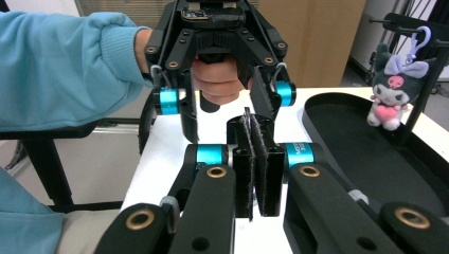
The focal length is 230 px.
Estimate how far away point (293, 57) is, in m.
1.871
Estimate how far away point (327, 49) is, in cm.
180.1
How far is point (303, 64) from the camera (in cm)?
189.2
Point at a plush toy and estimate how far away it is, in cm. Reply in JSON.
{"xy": [399, 78], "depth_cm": 33.5}
